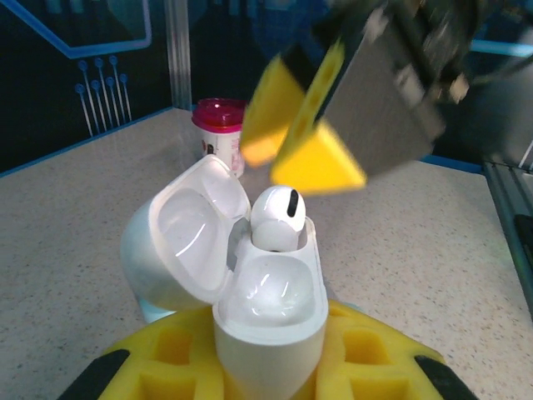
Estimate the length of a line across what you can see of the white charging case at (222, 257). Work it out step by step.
Physical size ≈ 4.0 cm
Edge pixels: (155, 195), (321, 348)
Size in the image = sqrt((321 - 155)^2 + (348 - 195)^2) = 226 px
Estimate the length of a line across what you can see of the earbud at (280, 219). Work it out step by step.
Physical size ≈ 1.5 cm
Edge pixels: (251, 219), (305, 219)
Size in the image = 305 - 251 = 54 px
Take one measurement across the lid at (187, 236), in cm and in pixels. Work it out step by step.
Physical size ≈ 2.1 cm
Edge pixels: (154, 197), (225, 282)
Size in the image = sqrt((225 - 154)^2 + (282 - 197)^2) = 111 px
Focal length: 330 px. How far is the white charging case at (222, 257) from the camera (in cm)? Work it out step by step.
Depth = focal length * physical size / size in the image = 330 * 4.0 / 226 = 5.8 cm
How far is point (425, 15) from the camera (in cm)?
12.8
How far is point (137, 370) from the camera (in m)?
0.056
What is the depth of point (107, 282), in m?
0.328
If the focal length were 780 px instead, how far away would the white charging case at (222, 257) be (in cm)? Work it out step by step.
Depth = focal length * physical size / size in the image = 780 * 4.0 / 226 = 13.8 cm
